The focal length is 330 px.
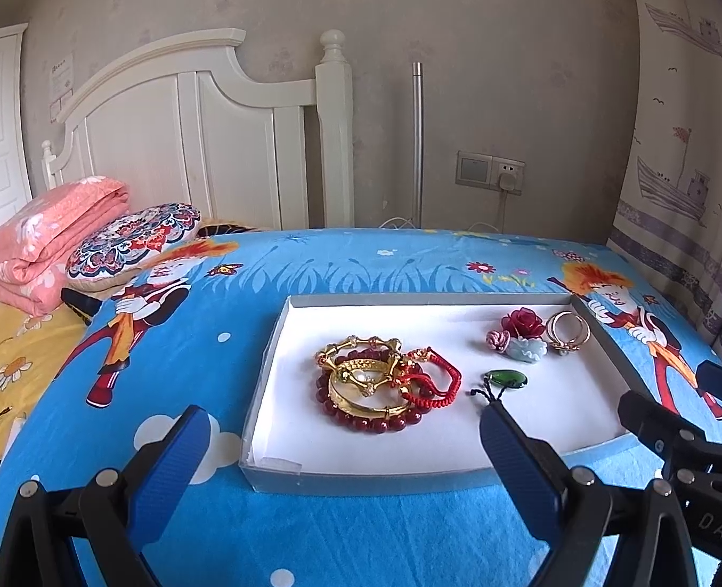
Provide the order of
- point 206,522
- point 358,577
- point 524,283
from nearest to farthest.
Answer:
1. point 358,577
2. point 206,522
3. point 524,283

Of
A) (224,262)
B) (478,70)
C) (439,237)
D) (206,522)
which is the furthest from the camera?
(478,70)

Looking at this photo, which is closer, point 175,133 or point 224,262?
point 224,262

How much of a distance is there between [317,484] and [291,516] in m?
0.028

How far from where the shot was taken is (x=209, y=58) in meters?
0.685

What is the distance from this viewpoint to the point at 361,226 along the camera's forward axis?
2.996 ft

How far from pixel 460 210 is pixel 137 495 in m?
0.878

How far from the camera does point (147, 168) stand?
0.901 metres

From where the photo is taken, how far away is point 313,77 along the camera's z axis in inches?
28.51

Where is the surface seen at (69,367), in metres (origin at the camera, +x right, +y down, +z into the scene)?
(-0.311, 0.073, 0.242)

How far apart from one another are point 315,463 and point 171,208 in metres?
0.766

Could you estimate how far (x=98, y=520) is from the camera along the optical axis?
0.040 m

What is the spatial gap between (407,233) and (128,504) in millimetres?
490

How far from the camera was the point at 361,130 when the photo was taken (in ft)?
2.558

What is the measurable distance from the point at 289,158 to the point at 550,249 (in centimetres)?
66.2

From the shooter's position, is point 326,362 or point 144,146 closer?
point 326,362

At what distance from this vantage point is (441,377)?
24.4 cm

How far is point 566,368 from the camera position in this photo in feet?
0.808

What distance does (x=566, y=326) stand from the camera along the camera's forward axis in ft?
0.963

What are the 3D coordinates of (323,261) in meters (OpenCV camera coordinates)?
(-0.049, -0.042, 0.422)

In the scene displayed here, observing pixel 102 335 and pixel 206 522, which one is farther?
pixel 102 335

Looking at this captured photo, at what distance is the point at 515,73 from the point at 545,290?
61.1 cm

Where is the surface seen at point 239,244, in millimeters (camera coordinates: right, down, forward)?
(-177, -73, 456)
